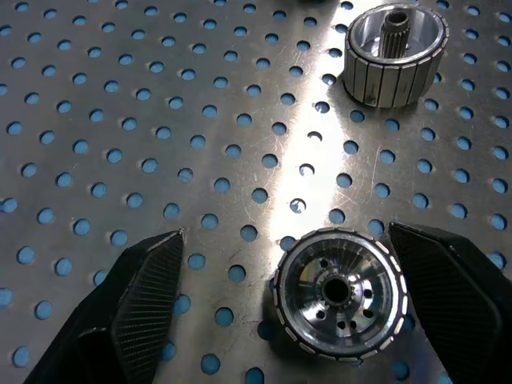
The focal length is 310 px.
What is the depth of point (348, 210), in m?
0.12
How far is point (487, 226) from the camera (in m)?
0.12
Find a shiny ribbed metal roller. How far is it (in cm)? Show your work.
Pixel: (395, 43)
Edge pixels: (346, 52), (441, 58)
Span in the image = √((441 - 346)² + (58 - 52)²) = 95 px
Actual span ≈ 3.5 cm
Distance from the camera = focal length · actual span / span in the image = 310 · 3.5 / 95 = 11.4 cm
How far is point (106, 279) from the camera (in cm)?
7.2
